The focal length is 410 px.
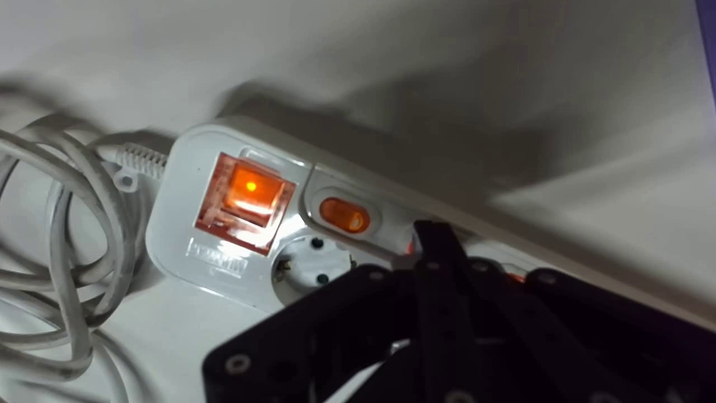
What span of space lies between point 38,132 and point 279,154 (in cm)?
11.8

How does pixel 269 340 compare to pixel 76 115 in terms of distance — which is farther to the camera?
pixel 76 115

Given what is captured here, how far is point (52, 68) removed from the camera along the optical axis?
0.19 meters

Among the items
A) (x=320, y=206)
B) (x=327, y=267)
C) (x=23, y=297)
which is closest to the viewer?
(x=320, y=206)

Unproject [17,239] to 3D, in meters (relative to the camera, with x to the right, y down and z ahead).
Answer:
(-0.183, 0.019, 0.219)

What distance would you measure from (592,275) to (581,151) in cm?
6.1

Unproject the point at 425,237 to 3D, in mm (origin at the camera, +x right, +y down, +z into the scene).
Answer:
(24, 13, 153)

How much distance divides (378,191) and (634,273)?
152 millimetres

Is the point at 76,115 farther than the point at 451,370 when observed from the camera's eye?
Yes

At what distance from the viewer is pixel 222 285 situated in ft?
0.60

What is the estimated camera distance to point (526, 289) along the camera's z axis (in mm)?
121

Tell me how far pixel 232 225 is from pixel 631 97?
0.19 m

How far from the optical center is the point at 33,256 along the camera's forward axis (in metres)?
0.22

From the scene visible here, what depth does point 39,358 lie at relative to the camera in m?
0.16

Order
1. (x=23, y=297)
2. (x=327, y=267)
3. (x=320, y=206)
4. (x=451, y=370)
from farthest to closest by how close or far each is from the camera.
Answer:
(x=23, y=297) > (x=327, y=267) > (x=320, y=206) > (x=451, y=370)

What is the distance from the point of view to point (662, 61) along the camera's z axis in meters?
0.19

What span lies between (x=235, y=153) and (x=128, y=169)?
0.205 ft

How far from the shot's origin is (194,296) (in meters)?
0.23

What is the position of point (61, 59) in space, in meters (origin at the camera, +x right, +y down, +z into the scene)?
(-0.140, -0.068, 0.193)

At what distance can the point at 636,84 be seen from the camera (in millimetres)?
191

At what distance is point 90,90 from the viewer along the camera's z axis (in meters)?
0.20

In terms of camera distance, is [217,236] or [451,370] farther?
[217,236]
